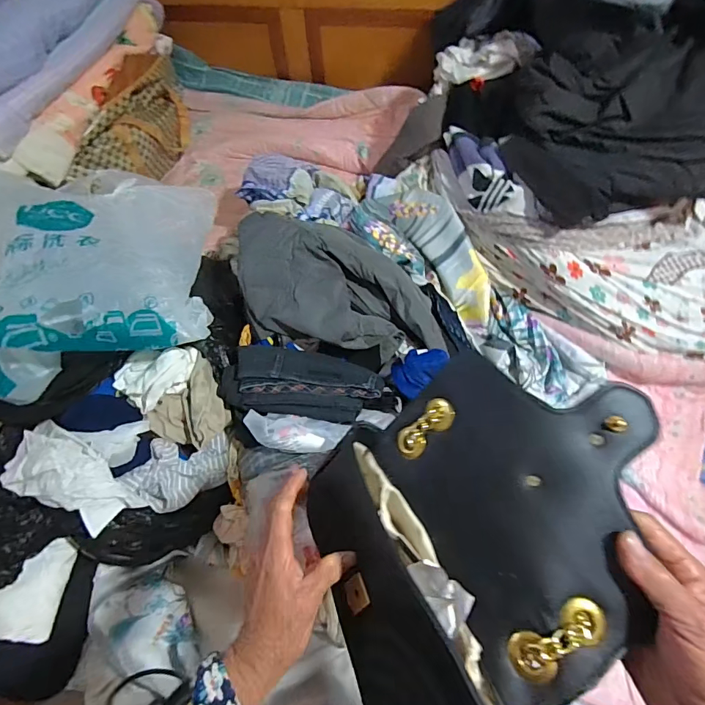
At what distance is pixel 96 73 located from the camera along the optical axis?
108.5 centimetres

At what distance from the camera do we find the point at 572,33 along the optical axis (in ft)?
2.728

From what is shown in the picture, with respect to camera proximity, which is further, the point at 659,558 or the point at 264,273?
the point at 264,273

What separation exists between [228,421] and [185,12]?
1.495 meters

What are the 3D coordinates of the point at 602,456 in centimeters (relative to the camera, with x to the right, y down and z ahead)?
(16.6, 6.9, 29.3)

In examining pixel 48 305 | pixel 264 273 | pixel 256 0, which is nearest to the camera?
pixel 48 305

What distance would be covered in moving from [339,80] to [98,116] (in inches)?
36.90

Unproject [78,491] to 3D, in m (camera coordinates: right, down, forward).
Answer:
(-0.435, 0.219, 0.678)

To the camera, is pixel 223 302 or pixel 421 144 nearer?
pixel 223 302

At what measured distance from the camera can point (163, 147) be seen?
1.298m

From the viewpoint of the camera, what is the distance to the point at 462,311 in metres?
0.981

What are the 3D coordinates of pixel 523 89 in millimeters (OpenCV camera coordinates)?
(343, -530, 850)

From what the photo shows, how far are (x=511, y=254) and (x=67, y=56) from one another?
1.156 metres

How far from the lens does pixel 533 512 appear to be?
298 mm

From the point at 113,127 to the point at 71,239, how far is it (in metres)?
0.658

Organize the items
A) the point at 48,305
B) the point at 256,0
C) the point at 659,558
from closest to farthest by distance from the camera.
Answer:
the point at 659,558
the point at 48,305
the point at 256,0

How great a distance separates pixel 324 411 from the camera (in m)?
0.747

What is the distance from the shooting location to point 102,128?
3.647ft

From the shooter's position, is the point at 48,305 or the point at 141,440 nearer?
the point at 48,305

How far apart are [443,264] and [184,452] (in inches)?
26.39

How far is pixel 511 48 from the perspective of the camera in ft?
3.007

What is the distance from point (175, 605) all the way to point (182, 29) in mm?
1784

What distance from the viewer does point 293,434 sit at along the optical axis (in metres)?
0.717
